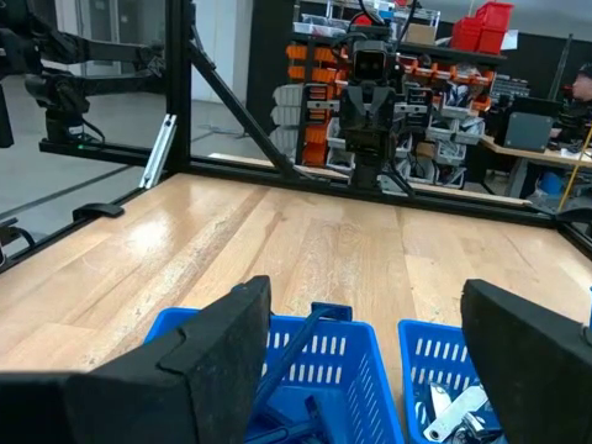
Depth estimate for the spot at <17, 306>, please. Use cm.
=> 36.7 centimetres.
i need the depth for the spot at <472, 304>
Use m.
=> 0.093 metres.
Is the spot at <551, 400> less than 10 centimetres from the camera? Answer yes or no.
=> Yes.
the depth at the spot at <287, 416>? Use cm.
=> 27.7 centimetres.
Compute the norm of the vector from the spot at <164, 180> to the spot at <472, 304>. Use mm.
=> 697 millimetres.
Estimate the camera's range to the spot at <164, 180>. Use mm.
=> 727 millimetres.
